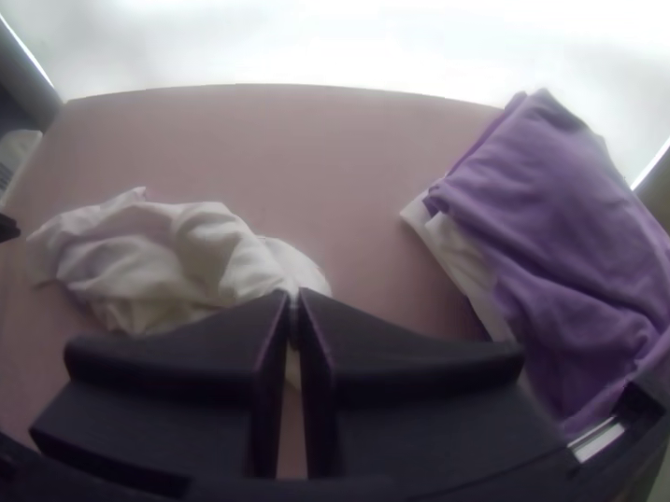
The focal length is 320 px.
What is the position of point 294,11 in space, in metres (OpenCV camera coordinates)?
(-0.058, -0.413, 0.440)

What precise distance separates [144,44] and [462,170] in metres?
0.747

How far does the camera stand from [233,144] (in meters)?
0.417

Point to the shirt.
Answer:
(164, 255)

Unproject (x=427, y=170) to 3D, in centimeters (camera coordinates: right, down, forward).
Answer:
(11.3, -9.4, 36.7)

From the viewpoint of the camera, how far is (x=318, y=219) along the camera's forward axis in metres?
0.358

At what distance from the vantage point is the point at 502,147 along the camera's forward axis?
21.5cm

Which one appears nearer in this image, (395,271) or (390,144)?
(395,271)

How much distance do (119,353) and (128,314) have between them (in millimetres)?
327

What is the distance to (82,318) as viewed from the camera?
1.084 ft

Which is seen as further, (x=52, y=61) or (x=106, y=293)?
(x=52, y=61)

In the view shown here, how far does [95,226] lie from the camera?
1.037 feet

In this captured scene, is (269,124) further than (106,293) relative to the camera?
Yes

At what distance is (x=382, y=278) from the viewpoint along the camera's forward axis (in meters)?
0.325

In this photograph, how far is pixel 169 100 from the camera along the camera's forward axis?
485 mm

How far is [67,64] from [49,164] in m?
0.459

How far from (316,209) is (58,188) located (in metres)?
0.521

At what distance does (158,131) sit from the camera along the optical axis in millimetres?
454
